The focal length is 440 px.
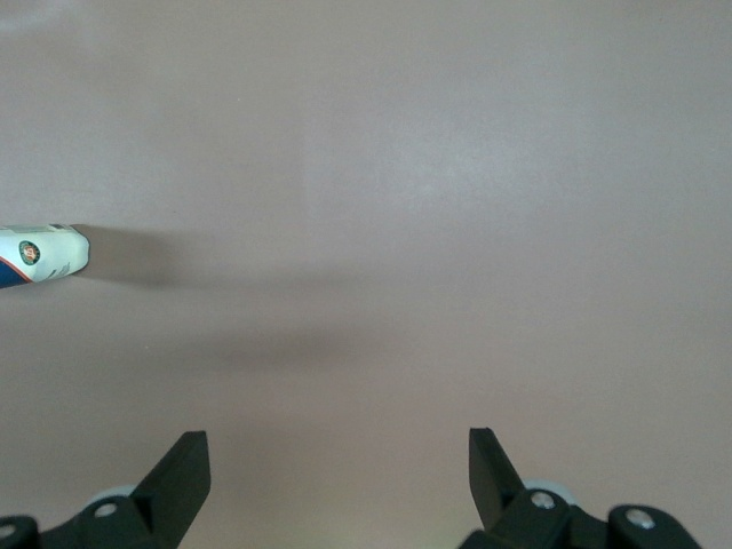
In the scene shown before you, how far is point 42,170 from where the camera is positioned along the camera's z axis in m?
0.611

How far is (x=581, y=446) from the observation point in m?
0.648

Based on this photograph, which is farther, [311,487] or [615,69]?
[311,487]

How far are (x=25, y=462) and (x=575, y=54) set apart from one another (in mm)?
989

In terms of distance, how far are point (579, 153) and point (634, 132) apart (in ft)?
0.250

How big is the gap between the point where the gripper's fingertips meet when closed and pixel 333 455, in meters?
0.542

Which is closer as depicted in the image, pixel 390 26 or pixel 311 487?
pixel 390 26

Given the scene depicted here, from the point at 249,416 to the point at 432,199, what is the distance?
41.3 cm

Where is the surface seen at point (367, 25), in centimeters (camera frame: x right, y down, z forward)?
(-0.1, -32.7, 57.3)

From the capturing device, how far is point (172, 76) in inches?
23.20

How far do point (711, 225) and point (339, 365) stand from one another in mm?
548

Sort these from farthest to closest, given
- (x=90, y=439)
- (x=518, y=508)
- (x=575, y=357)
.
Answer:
(x=90, y=439) → (x=575, y=357) → (x=518, y=508)

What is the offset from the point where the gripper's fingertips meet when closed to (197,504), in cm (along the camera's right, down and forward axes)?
(-4.6, 1.7, -1.7)

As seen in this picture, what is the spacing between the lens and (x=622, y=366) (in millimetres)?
628

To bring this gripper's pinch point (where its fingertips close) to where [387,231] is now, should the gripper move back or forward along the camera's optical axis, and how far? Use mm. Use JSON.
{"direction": "forward", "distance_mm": 447}

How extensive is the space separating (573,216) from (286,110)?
414mm

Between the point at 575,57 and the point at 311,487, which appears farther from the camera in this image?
the point at 311,487

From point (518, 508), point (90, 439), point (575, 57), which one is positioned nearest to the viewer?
point (518, 508)

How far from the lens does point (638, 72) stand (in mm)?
571

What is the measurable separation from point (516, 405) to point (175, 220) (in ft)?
1.817

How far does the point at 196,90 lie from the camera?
1.940ft

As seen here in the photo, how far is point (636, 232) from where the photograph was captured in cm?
60.0

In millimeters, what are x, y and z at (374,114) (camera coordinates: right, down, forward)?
(8, -215, 589)

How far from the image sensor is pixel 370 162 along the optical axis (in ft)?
1.962

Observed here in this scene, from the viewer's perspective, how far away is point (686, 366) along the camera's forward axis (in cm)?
62.5

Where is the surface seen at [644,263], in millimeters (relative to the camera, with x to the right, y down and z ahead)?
(381, -18, 606)

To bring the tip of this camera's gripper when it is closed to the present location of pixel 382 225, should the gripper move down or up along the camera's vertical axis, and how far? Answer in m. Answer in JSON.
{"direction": "up", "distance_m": 0.129}
